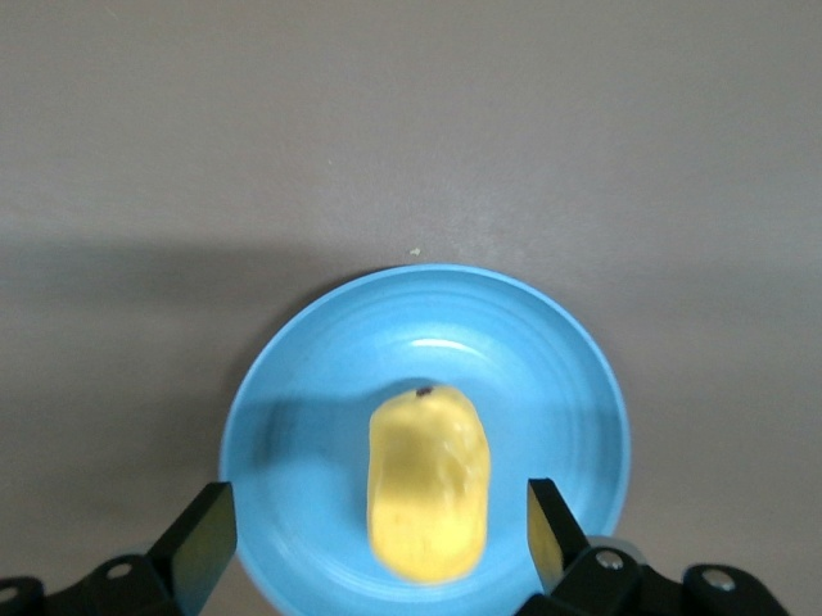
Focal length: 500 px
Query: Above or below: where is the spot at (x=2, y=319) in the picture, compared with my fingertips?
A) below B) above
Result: B) above
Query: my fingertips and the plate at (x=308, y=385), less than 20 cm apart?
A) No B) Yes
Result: B) Yes
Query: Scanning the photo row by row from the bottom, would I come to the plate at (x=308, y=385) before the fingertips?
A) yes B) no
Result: B) no
